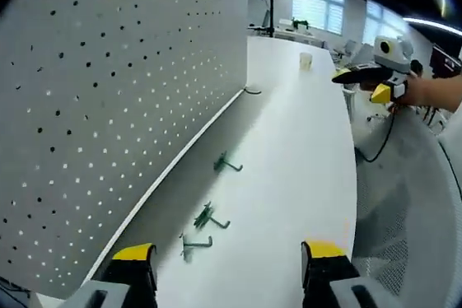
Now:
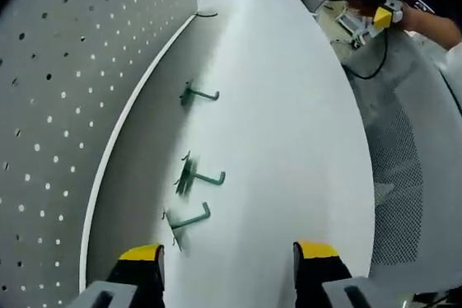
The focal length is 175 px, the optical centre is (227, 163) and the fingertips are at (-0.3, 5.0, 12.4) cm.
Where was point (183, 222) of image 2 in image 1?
[192, 243]
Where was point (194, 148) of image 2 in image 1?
[215, 201]
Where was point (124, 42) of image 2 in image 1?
[174, 114]
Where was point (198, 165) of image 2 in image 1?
[214, 212]
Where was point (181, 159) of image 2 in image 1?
[203, 205]
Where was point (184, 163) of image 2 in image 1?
[205, 208]
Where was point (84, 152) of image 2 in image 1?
[129, 190]
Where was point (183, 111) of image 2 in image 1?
[214, 174]
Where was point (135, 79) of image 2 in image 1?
[179, 148]
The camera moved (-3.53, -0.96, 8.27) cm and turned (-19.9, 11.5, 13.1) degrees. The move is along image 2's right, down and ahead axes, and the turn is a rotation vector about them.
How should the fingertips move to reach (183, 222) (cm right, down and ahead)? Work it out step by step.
In image 1: (192, 243)
Lens distortion: too large to triangulate
Depth ≈ 15.6 cm
Right of the camera ≈ -4.2 cm
Down from the camera ≈ 5.6 cm
Offset = (right, down, depth) - fingertips = (-4.2, 5.6, 15.6) - (-0.3, 5.0, 12.4) = (-3.9, 0.6, 3.2) cm
Between the fingers? no
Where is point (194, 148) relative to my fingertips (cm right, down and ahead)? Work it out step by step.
In image 1: (215, 201)
Lens distortion: small
With the camera's turn undone = (215, 201) rotated by (19.9, -11.5, -13.1) degrees = (181, 146)
Parallax in x = 181 - 194 = -13 px
Pixels from centre = 181 - 227 = -46 px
Depth = (focal length · move right - pixels from centre · move ahead) / parallax = (175 · (-3.53) - (-46) · 8.27) / (-13) = (-617.75 - (-380.42)) / (-13) = -237.33 / (-13) = 18.3 cm
Right of the camera = (x - centre x) · depth / focal length = (194 - 227) · 18.3 / 175 = -3.5 cm
Down from the camera = (y - centre y) · depth / focal length = (148 - 163) · 18.3 / 175 = -1.6 cm
Offset = (right, down, depth) - fingertips = (-3.5, -1.6, 18.3) - (-0.3, 5.0, 12.4) = (-3.2, -6.6, 5.9) cm
Between the fingers? no
